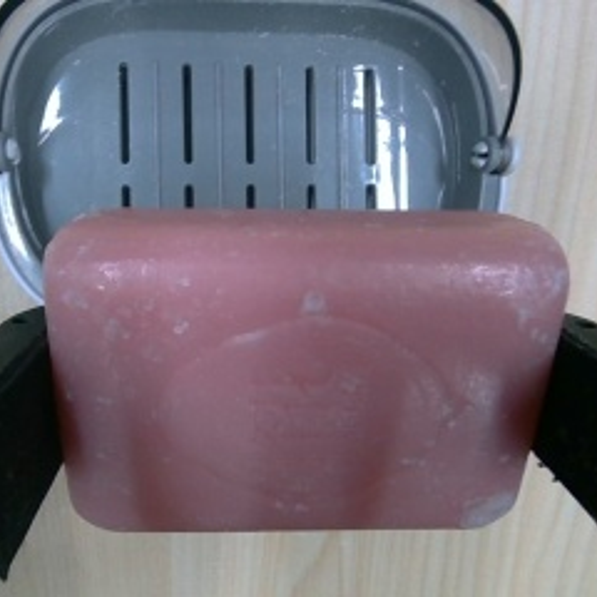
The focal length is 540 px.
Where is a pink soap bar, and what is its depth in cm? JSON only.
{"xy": [302, 354], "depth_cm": 7.1}
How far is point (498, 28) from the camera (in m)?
0.173
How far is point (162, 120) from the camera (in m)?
0.142
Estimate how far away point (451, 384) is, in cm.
7.4
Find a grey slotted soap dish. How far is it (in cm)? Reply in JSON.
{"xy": [299, 105], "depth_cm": 14.6}
